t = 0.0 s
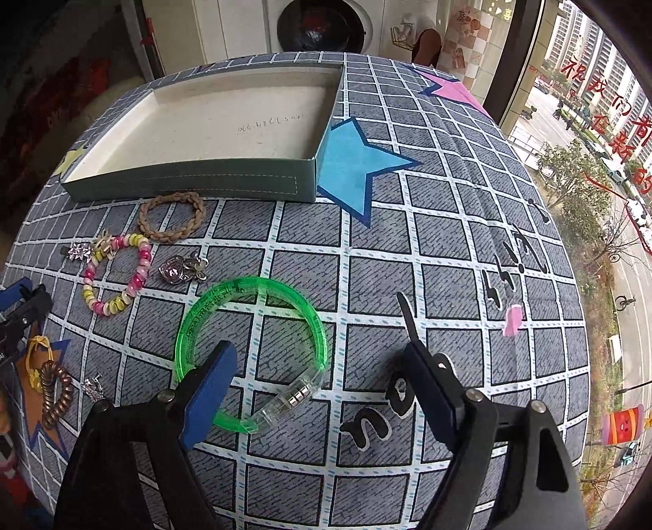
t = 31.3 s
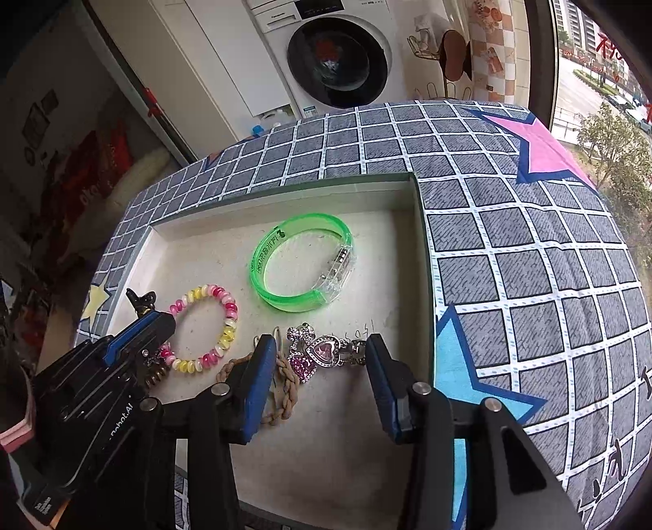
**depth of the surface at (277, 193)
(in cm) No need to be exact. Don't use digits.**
nineteen centimetres

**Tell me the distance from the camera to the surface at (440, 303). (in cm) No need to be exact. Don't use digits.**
fourteen centimetres

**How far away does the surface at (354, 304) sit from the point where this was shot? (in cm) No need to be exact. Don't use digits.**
fifteen centimetres

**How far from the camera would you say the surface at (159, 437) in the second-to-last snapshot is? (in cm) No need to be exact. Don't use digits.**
five centimetres

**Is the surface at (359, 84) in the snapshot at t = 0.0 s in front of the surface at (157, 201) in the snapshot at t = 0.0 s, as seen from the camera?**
no

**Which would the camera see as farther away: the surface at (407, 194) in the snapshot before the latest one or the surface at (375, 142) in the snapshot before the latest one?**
the surface at (375, 142) in the snapshot before the latest one

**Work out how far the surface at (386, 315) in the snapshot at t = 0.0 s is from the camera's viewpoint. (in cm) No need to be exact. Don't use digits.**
thirteen centimetres

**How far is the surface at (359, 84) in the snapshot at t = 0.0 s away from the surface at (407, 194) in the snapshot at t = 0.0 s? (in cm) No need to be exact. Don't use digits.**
twenty-two centimetres

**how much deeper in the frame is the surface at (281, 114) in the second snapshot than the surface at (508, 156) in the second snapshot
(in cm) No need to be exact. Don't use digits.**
one hundred centimetres

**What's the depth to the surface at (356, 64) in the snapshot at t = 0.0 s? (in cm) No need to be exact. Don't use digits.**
thirty centimetres

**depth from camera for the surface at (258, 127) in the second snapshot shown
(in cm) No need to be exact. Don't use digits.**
one hundred thirteen centimetres

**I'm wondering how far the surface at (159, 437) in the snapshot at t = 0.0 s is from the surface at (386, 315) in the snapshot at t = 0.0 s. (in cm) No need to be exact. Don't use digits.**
eleven centimetres

